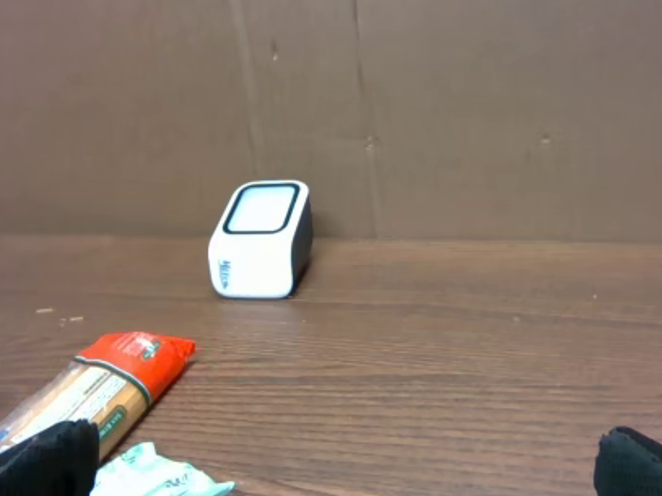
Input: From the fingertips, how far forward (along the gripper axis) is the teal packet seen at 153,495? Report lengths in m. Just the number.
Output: 0.138
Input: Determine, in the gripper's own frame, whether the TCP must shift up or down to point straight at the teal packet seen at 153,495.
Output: down
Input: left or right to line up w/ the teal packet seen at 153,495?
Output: left
